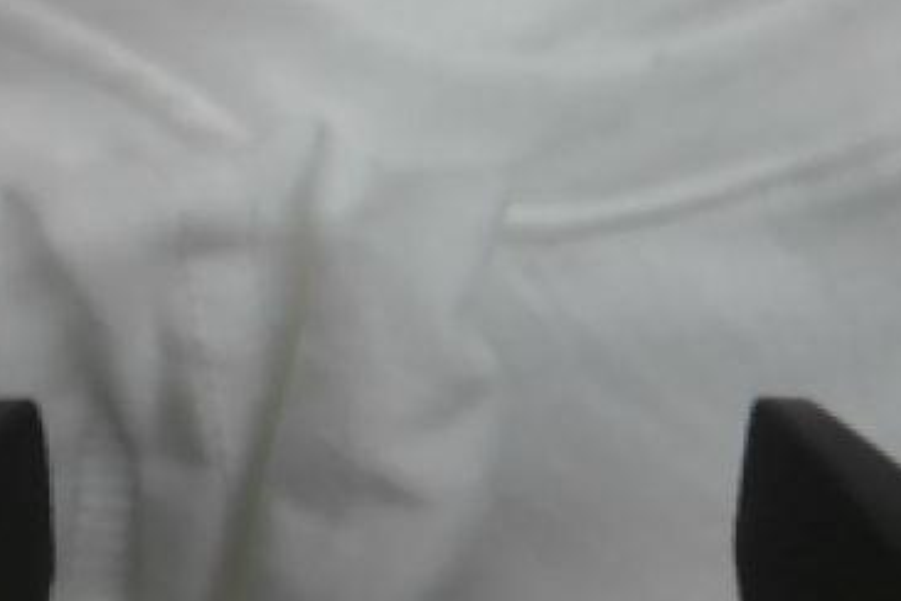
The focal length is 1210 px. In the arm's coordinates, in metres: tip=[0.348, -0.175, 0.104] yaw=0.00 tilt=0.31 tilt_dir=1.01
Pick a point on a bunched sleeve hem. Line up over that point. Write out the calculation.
Bunched sleeve hem: pixel (279, 304)
Where the gripper would land: (409, 485)
Gap right in the image ≈ -0.012 m
Gap up in the image ≈ 0.018 m
Image right, in the arm's axes = (cos(yaw), sin(yaw)) = (cos(0.00), sin(0.00)) = (1.000, 0.000)
Image up, in the arm's axes = (-sin(yaw), cos(yaw)) = (0.000, 1.000)
Move = gap right · image right + gap up · image up = -0.012 · (1.000, 0.000) + 0.018 · (0.000, 1.000) = (-0.012, 0.018) m
Goal = tip + move = (0.348, -0.175) + (-0.012, 0.018) = (0.336, -0.157) m
Length of the move = √((-0.012)² + 0.018²) = 0.022 m
Lined up before moving (within 0.02 m)? 0.022 ≥ 0.02, so no
